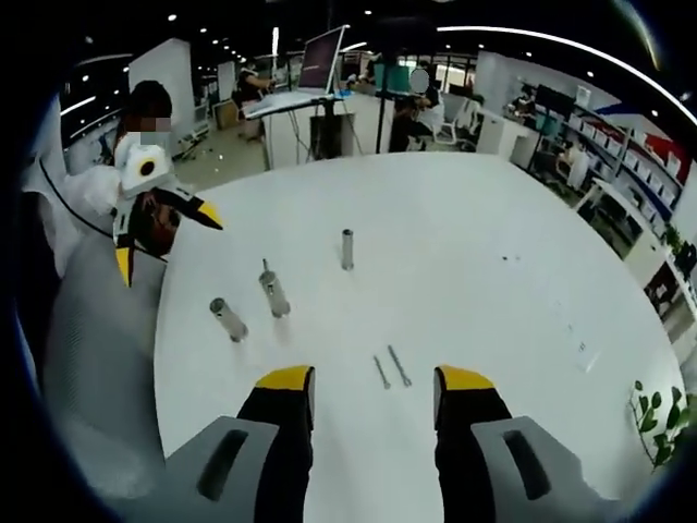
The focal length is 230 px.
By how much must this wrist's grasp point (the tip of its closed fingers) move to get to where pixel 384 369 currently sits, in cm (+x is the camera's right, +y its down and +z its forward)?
(1.9, 5.0, 10.4)

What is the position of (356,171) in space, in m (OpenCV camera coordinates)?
(-0.017, -0.239, 0.549)

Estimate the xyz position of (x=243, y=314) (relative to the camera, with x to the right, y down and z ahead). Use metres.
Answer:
(-0.154, 0.062, 0.264)

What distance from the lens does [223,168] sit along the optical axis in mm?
2263

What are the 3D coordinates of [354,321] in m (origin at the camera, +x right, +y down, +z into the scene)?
(-0.010, 0.067, 0.268)

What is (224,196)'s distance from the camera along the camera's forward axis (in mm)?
461

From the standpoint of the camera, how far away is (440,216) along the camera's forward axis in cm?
43.1

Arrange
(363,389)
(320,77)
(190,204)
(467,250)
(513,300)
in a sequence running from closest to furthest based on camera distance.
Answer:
(363,389)
(190,204)
(513,300)
(467,250)
(320,77)

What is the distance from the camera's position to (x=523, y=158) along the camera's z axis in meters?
2.69

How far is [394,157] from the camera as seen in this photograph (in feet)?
2.10

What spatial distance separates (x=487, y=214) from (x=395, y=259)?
0.28m

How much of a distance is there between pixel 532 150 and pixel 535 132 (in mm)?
329

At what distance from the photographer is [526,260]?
14.16 inches

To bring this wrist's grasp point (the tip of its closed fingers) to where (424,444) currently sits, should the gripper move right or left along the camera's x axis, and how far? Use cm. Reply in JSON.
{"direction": "right", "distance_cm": 5.6}

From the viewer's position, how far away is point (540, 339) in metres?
0.25

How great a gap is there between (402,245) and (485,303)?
15.8 centimetres

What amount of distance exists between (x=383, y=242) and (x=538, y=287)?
0.945 feet

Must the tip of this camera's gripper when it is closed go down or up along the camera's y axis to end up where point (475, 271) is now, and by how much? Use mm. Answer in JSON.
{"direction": "up", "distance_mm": 53}

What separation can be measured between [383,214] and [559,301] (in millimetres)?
372

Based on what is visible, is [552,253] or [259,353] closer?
[259,353]

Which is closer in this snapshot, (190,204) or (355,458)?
(355,458)

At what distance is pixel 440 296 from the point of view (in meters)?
0.30

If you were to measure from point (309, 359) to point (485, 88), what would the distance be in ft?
19.71

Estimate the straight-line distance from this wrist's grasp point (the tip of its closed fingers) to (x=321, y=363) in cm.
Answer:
12.4

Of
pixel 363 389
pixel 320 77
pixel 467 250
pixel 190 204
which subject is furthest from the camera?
pixel 320 77

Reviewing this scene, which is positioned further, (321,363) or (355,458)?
(321,363)

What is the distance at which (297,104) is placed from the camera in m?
0.52
